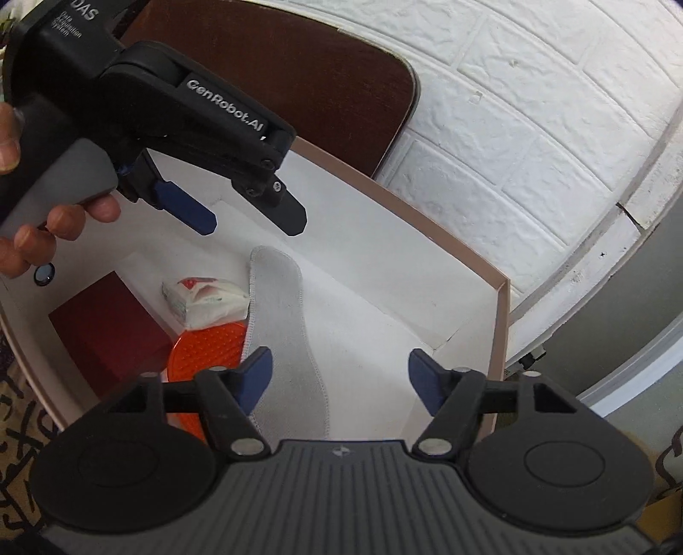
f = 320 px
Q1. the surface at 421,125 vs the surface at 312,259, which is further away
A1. the surface at 312,259

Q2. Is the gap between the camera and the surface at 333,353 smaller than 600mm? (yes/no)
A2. yes

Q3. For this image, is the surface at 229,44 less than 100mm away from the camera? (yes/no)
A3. no

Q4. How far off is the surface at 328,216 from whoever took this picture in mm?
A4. 288mm

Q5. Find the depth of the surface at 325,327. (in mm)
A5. 288mm

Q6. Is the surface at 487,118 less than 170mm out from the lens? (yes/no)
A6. no

